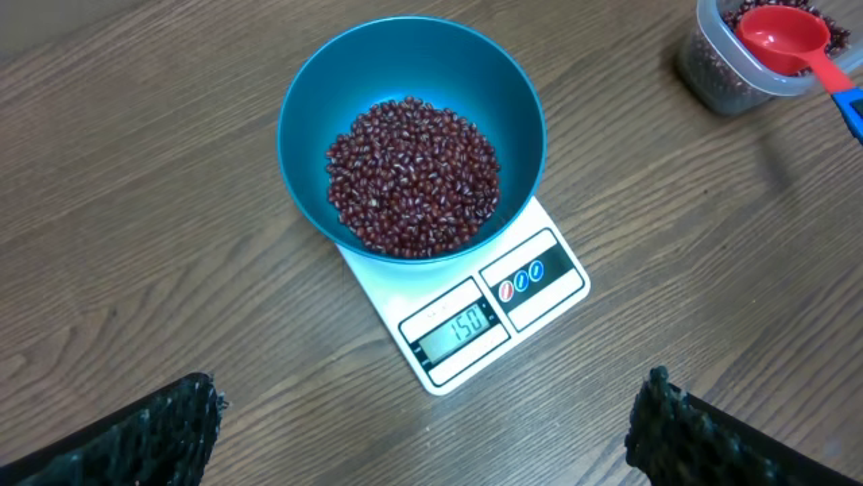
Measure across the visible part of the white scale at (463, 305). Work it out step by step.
Actual span ~ 15.2 cm
Opposite edges: (386, 325), (551, 220)
Span in the image = sqrt((551 - 386)**2 + (325 - 220)**2) = 196 px
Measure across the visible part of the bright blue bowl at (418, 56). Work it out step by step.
Actual span ~ 16.7 cm
Opposite edges: (278, 139), (545, 139)
Span in the image = 545 - 278 = 267 px
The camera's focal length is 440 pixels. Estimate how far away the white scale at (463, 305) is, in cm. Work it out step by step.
Distance = focal length * actual span / span in the image = 440 * 15.2 / 196 = 34.1 cm
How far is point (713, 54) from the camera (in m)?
0.36
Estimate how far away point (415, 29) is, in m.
0.30
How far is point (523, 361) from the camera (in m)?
0.34
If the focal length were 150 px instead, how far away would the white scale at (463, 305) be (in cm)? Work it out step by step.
Distance = focal length * actual span / span in the image = 150 * 15.2 / 196 = 11.6 cm
